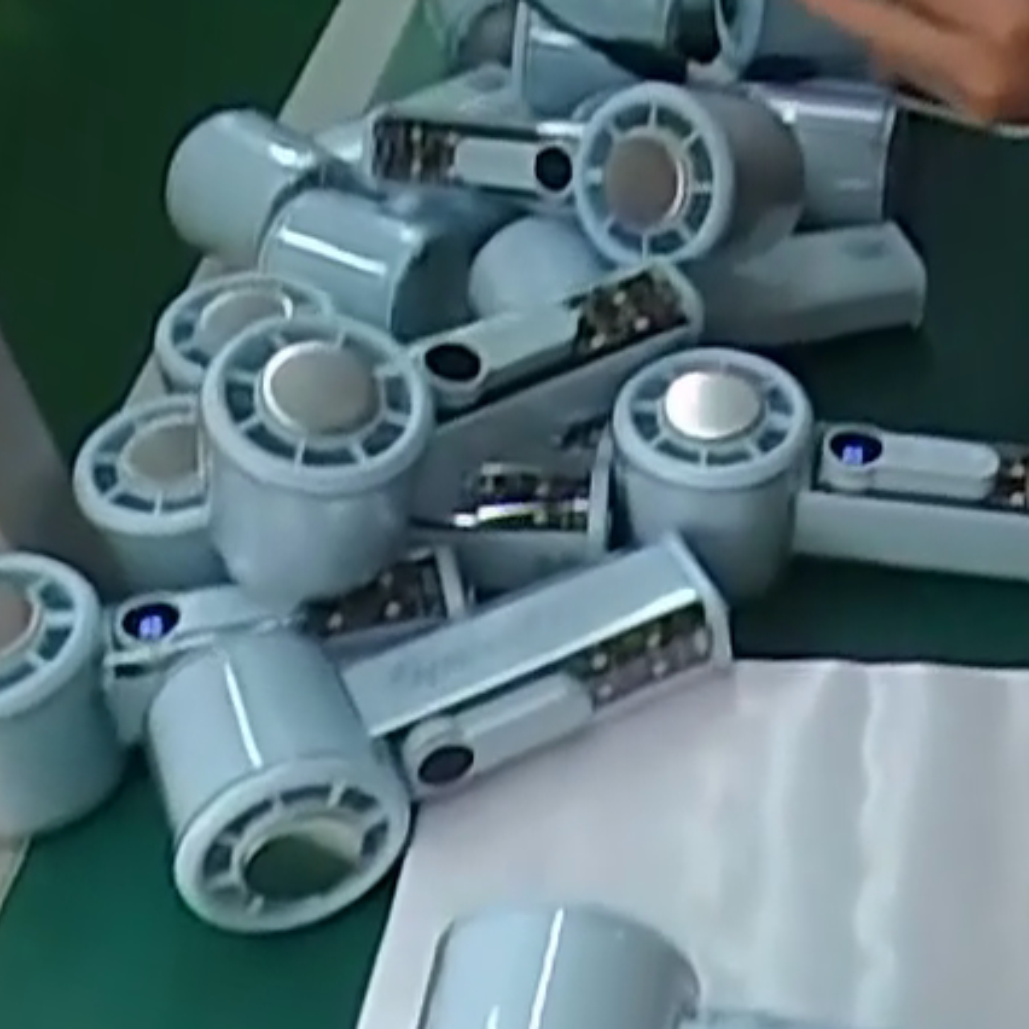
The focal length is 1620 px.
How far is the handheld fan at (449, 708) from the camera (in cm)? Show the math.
Edges: (162, 791), (729, 660)
Actual size ≈ 15.7 cm
Size in the image = √((729 - 162)² + (791 - 660)²) = 582 px
Distance from the camera = focal length · actual size / size in the image = 1620 · 15.7 / 582 = 43.7 cm
